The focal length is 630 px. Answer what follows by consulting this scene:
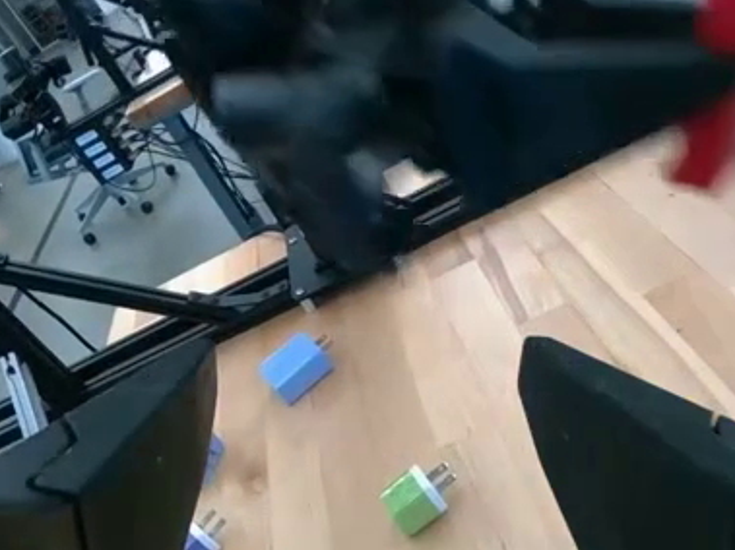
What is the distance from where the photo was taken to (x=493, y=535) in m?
0.406

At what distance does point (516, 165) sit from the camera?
199 mm

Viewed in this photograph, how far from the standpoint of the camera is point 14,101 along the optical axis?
1.673 m

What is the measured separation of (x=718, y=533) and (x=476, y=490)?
0.389 meters

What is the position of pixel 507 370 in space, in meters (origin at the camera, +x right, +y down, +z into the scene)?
(0.107, 0.074, 0.498)

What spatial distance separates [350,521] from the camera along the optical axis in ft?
1.493

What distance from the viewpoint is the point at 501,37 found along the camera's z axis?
0.604 feet

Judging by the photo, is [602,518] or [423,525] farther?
[423,525]

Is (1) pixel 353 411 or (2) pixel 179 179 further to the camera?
(2) pixel 179 179

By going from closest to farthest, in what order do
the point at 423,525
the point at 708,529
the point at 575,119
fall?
the point at 708,529 → the point at 575,119 → the point at 423,525

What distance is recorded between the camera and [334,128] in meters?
0.163

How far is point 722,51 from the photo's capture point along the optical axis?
0.163 metres

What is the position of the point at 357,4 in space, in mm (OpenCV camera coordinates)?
(-3, -78, 179)

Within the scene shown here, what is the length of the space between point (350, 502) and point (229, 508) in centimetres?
11.1

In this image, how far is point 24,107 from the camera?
5.567 feet

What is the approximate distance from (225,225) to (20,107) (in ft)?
4.034

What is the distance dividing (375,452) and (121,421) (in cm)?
43.8

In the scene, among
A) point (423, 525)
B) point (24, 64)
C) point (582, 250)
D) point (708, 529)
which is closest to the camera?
point (708, 529)

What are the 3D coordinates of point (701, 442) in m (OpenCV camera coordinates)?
(0.036, 0.018, 0.071)

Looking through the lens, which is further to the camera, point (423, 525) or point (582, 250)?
point (582, 250)

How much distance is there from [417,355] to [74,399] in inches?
16.44

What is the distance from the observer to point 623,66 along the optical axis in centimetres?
17.3

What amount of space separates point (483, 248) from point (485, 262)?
2.1 cm
